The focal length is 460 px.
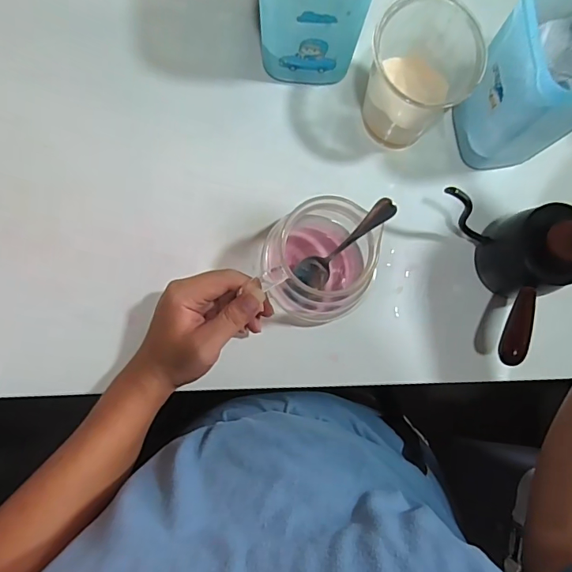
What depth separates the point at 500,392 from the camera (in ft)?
3.913

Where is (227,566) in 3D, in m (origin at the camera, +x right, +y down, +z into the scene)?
(-0.029, 0.138, 0.212)

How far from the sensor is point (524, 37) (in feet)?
1.088

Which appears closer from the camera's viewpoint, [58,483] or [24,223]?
[58,483]

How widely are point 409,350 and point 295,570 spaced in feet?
0.881

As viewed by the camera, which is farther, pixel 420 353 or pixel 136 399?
pixel 420 353

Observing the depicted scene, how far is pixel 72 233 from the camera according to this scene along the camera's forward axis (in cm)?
45.8

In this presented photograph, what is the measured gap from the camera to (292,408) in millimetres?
404

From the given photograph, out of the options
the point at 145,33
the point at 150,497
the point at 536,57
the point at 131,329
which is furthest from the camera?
the point at 145,33

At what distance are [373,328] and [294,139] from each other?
19.9cm

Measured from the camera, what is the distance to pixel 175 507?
274 millimetres

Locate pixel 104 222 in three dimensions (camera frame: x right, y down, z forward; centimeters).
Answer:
(-17.1, -5.7, 46.2)

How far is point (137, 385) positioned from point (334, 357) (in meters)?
0.180

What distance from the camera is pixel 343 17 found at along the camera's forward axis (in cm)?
37.5

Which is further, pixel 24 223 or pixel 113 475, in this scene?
pixel 24 223

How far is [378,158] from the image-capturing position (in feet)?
1.500

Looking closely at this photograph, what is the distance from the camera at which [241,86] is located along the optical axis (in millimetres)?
477

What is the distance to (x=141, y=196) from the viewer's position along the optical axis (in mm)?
467

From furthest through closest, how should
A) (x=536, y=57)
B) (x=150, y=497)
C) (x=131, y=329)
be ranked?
(x=131, y=329), (x=536, y=57), (x=150, y=497)

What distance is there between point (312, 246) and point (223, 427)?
0.630 ft

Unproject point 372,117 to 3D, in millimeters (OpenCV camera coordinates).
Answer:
(87, -163, 465)

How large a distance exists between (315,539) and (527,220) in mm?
303

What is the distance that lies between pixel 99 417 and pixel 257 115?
0.313 metres
